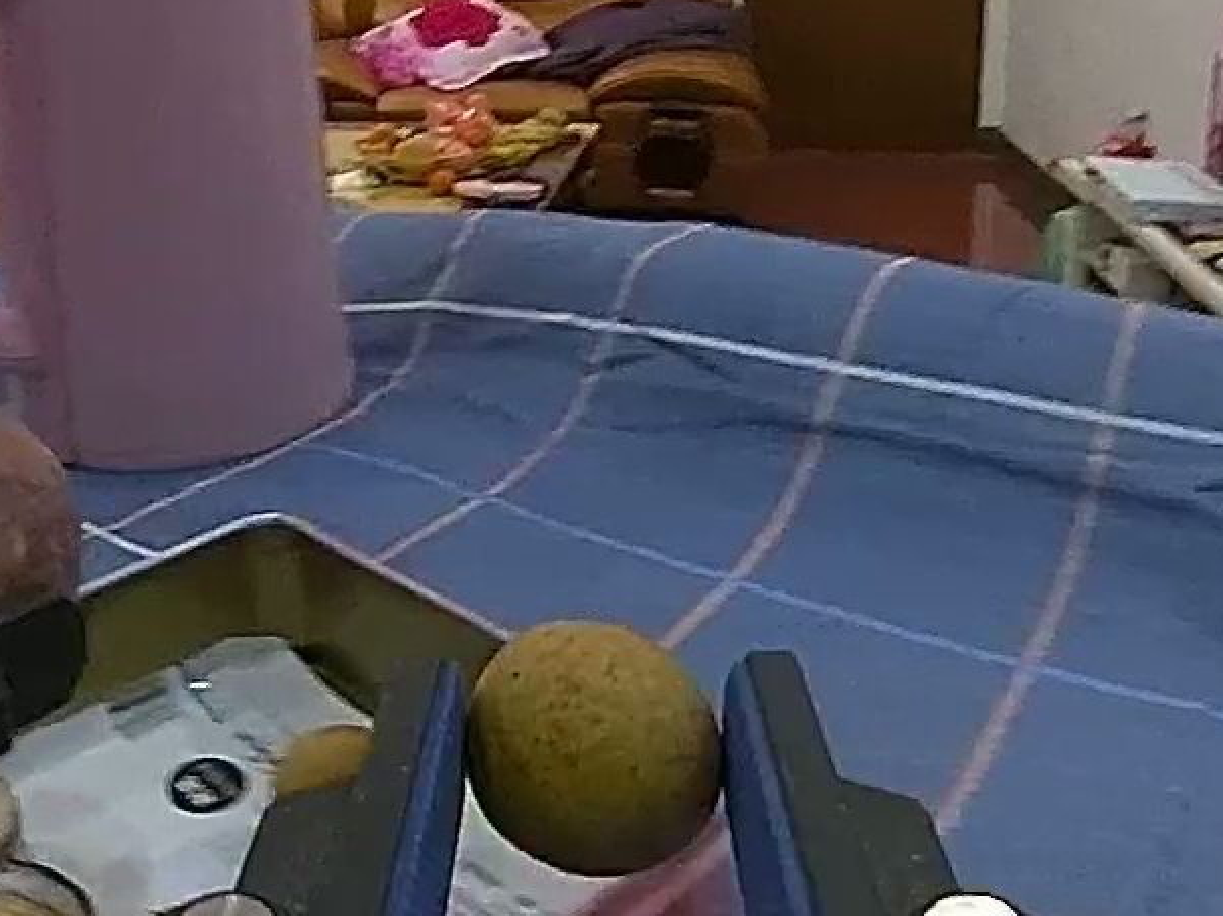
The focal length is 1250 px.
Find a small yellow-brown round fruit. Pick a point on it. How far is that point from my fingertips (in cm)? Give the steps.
Where the fingertips would meet: at (591, 709), depth ≈ 12.9 cm
Small yellow-brown round fruit: at (595, 759), depth ≈ 11.2 cm
Ahead = object depth - fingertip depth = 11.2 - 12.9 = -1.7 cm
Right of the fingertips ≈ 0.0 cm
Down from the fingertips ≈ 0.0 cm
Total distance = √(ahead² + right² + down²) = √((-1.7)² + 0.0² + 0.0²) = 1.7 cm
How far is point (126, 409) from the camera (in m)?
0.419
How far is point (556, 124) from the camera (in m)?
2.459
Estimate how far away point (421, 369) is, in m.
0.486
